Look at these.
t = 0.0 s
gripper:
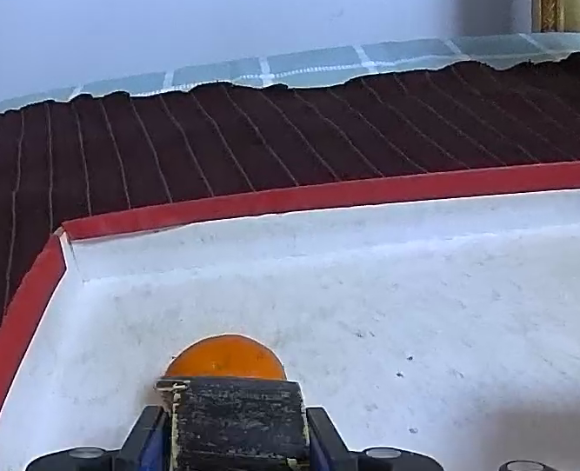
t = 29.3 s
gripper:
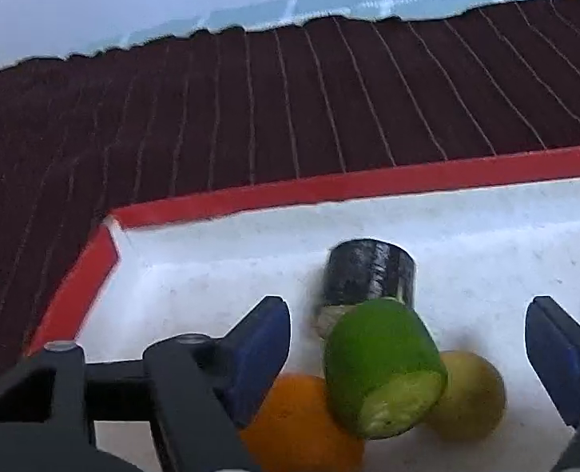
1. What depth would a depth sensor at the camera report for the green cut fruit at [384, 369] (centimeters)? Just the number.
13.3
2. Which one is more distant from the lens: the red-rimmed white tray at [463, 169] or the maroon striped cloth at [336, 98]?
maroon striped cloth
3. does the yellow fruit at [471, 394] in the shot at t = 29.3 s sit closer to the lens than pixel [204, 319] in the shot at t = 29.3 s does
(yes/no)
yes
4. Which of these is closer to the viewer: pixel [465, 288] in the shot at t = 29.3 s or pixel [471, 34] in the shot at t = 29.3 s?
pixel [465, 288] in the shot at t = 29.3 s
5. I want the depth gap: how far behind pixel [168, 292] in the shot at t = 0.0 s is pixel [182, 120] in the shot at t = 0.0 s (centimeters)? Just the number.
18.4
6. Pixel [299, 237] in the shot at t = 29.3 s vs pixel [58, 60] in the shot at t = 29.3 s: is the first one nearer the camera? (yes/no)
yes
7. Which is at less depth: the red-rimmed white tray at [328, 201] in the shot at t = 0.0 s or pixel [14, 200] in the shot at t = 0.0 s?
red-rimmed white tray at [328, 201] in the shot at t = 0.0 s
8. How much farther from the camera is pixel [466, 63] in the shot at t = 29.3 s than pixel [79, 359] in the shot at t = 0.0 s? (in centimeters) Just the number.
8.8
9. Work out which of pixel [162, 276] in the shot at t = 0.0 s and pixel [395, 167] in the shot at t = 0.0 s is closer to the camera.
pixel [162, 276] in the shot at t = 0.0 s
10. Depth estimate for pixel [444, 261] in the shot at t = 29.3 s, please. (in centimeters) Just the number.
23.4
